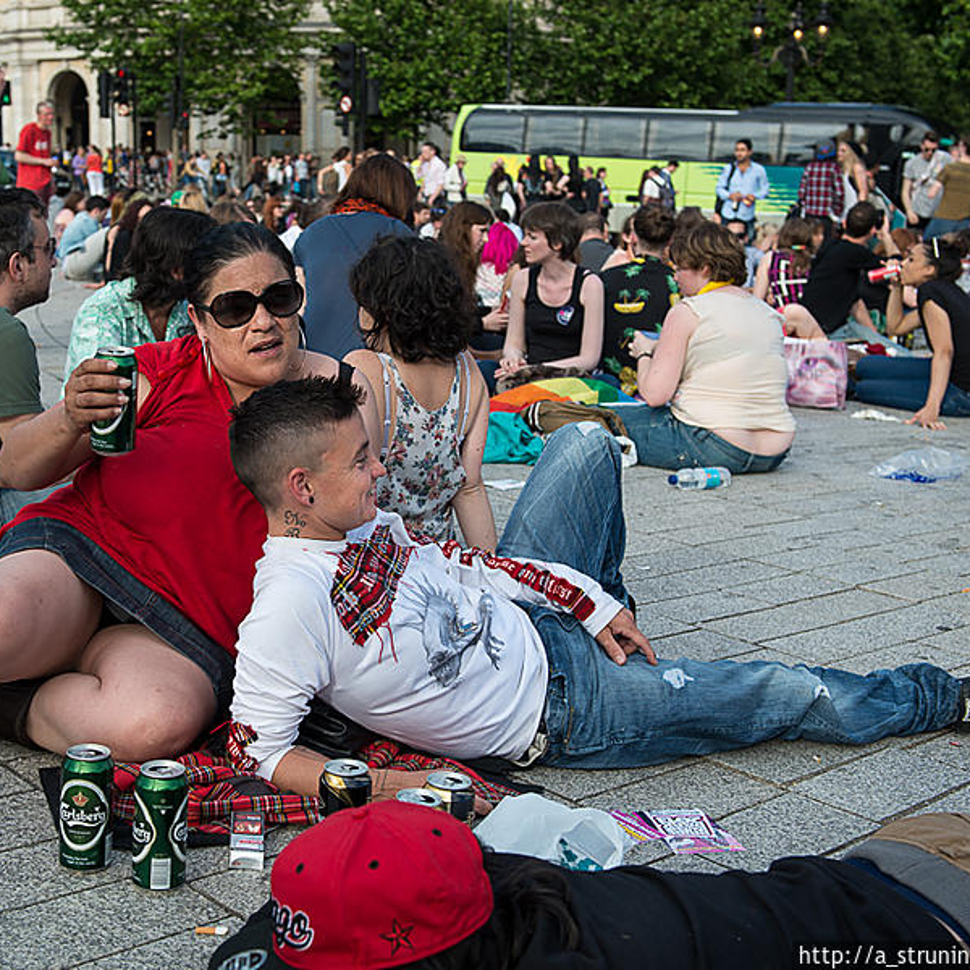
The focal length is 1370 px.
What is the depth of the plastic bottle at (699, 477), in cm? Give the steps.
Opposite edges: (667, 479), (732, 477)
Actual size ≈ 35.6 cm
Apparent size = √((732 − 667)² + (479 − 477)²) = 65 px
Depth = focal length × actual size ÷ apparent size = 1370 × 35.6 ÷ 65 = 750.3 cm
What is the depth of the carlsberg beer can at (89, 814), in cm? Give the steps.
Opposite edges: (89, 743), (81, 870)
Actual size ≈ 27.3 cm
Apparent size = √((89 − 81)² + (870 − 743)²) = 127 px
Depth = focal length × actual size ÷ apparent size = 1370 × 27.3 ÷ 127 = 294.5 cm
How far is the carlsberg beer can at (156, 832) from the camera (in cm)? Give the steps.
Opposite edges: (161, 759), (158, 890)
Actual size ≈ 27.5 cm
Apparent size = √((161 − 158)² + (890 − 759)²) = 131 px
Depth = focal length × actual size ÷ apparent size = 1370 × 27.5 ÷ 131 = 287.6 cm
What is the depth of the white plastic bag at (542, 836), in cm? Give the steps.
Opposite edges: (482, 819), (627, 851)
Actual size ≈ 32.3 cm
Apparent size = √((627 − 482)² + (851 − 819)²) = 148 px
Depth = focal length × actual size ÷ apparent size = 1370 × 32.3 ÷ 148 = 299.0 cm
